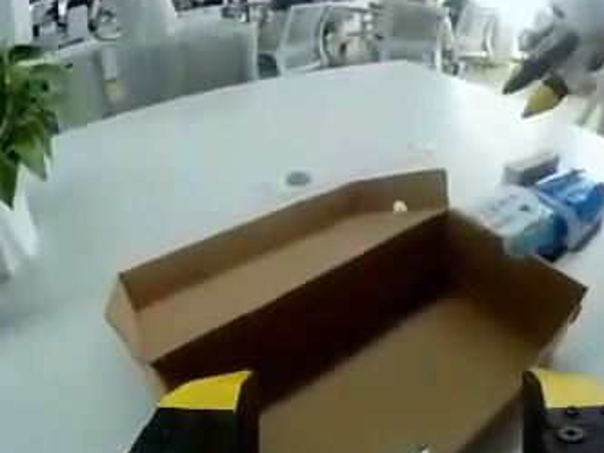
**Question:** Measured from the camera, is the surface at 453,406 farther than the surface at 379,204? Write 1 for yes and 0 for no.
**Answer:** 0

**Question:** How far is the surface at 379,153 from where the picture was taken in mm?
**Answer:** 634mm

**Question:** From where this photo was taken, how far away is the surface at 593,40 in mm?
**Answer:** 298mm

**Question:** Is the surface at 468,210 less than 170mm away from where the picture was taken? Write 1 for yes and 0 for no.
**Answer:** 0

